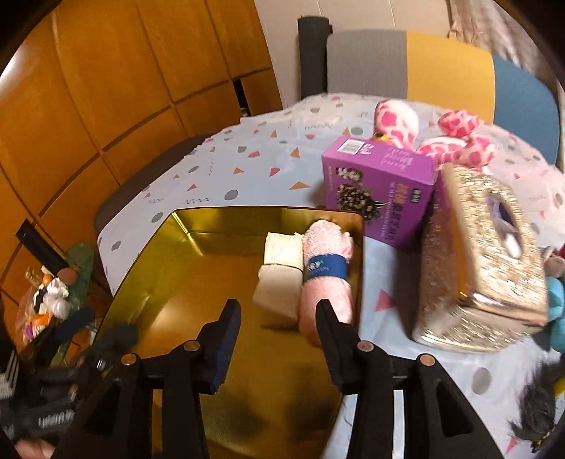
Prompt: Who's closer to the camera, the purple box at (381, 191) or the pink spotted plush at (399, 120)?
Response: The purple box.

Prompt: For the tray at (184, 282) and the pink towel at (327, 279), which is farther from the camera?
Response: The tray.

Prompt: what's the real distance the pink spotted plush at (399, 120) to the tray at (184, 282)
Response: 37.1 centimeters.

Prompt: Distance of point (189, 267) from the lens?
Response: 29.1 centimeters.

Prompt: Of point (207, 390) and point (165, 177), which sits deeper in the scene?
Response: Point (165, 177).

Prompt: how far past point (108, 276) is point (256, 119), depth-wise
Response: 32.2 centimeters.

Prompt: Compared with point (272, 303), is point (168, 106) closer to the camera?
Response: No.

